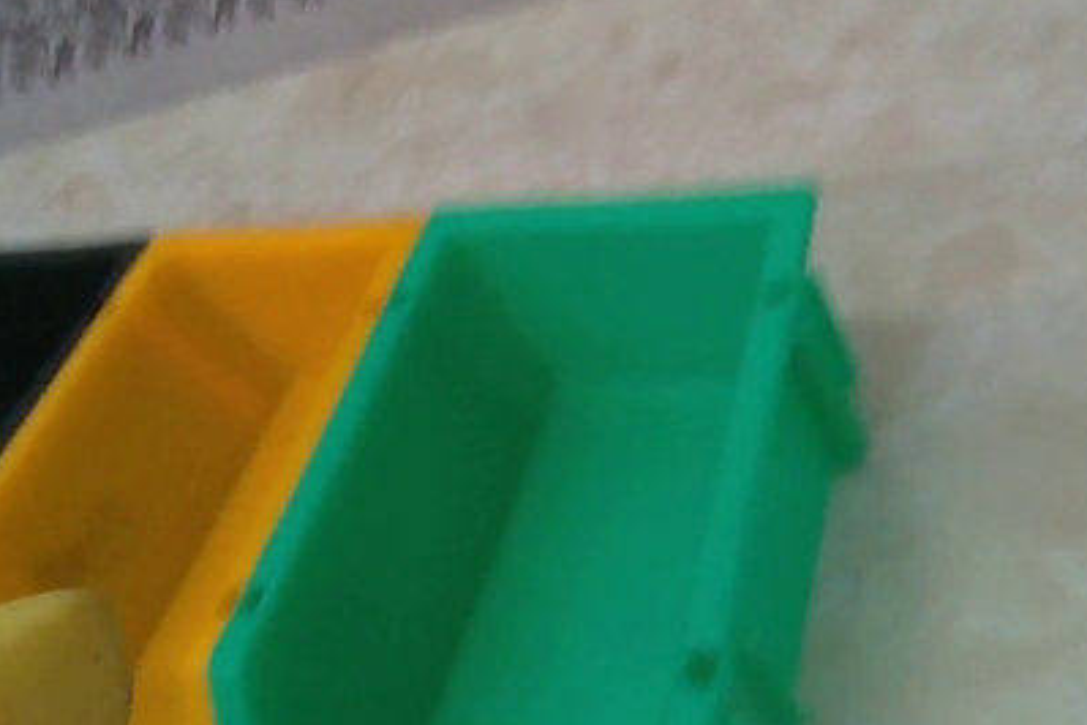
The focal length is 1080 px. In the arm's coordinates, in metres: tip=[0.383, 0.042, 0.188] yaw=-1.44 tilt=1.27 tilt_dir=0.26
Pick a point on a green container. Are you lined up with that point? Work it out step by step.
Green container: pixel (505, 658)
Spot straight below the gripper: below the image
Error right in the image: about -0.116 m
Error up in the image: about 0.090 m
Image right, in the arm's axes = (cos(yaw), sin(yaw)) = (cos(-1.44), sin(-1.44)) = (0.130, -0.991)
Image up, in the arm's axes = (-sin(yaw), cos(yaw)) = (0.991, 0.130)
Move = error right * image right + error up * image up = -0.116 * (0.130, -0.991) + 0.090 * (0.991, 0.130) = (0.074, 0.127) m
Target = tip + move = (0.383, 0.042) + (0.074, 0.127) = (0.457, 0.169) m
Length of the move = sqrt(0.074^2 + 0.127^2) = 0.147 m
Lined up (within 0.02 m)? 0.147 >= 0.02, so no
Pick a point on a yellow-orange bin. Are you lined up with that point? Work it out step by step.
Yellow-orange bin: pixel (143, 486)
Spot straight below the gripper: below the image
Error right in the image: about -0.239 m
Error up in the image: about 0.154 m
Image right, in the arm's axes = (cos(yaw), sin(yaw)) = (cos(-1.44), sin(-1.44)) = (0.130, -0.991)
Image up, in the arm's axes = (-sin(yaw), cos(yaw)) = (0.991, 0.130)
Move = error right * image right + error up * image up = -0.239 * (0.130, -0.991) + 0.154 * (0.991, 0.130) = (0.122, 0.257) m
Target = tip + move = (0.383, 0.042) + (0.122, 0.257) = (0.505, 0.299) m
Length of the move = sqrt(0.122^2 + 0.257^2) = 0.284 m
Lined up (within 0.02 m)? 0.284 >= 0.02, so no
